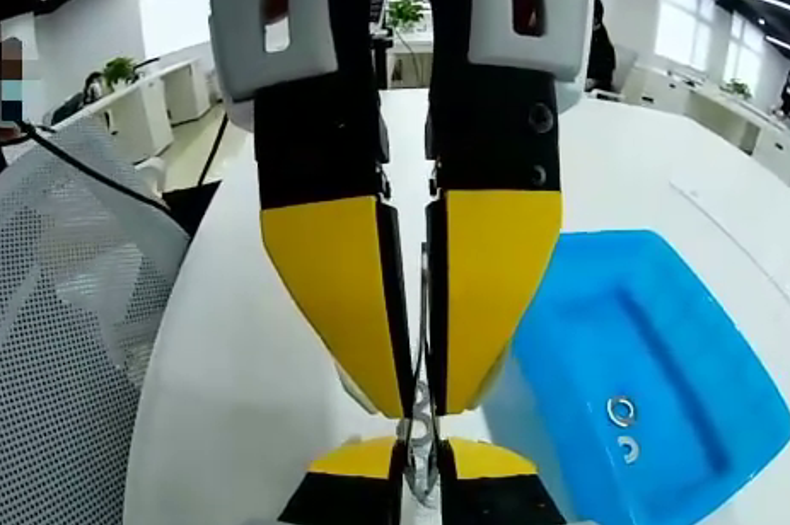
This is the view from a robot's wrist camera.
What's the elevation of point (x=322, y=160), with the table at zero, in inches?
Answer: It's 5.7 inches up.
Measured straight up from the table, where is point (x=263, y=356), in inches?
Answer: It's 0.0 inches up.
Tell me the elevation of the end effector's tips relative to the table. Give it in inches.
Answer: The drop is 1.5 inches.
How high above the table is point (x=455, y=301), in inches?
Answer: Its height is 4.8 inches.
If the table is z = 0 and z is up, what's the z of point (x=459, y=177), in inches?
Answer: It's 5.5 inches up.
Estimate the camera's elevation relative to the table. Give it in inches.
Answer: The camera is at 6.6 inches.
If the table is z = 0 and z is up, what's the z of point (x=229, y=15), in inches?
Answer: Its height is 6.8 inches.
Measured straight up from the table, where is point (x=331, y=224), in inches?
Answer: Its height is 5.3 inches.
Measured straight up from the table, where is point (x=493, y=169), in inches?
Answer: It's 5.6 inches up.
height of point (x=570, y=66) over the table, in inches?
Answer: It's 6.3 inches up.
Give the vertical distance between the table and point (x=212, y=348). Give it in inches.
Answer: Its height is 0.0 inches.
